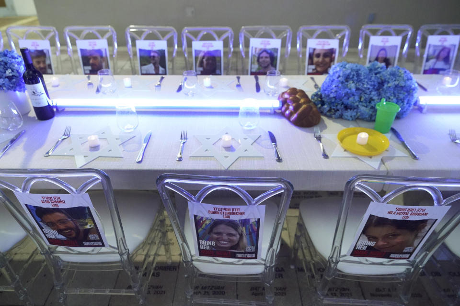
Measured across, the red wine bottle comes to 8 centimetres.
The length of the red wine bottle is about 29 centimetres.
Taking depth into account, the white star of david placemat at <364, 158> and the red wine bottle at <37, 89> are 125 centimetres apart.
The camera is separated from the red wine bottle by 158 centimetres.
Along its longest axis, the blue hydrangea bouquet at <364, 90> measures 42 centimetres.
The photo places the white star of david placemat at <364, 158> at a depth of 144 centimetres.
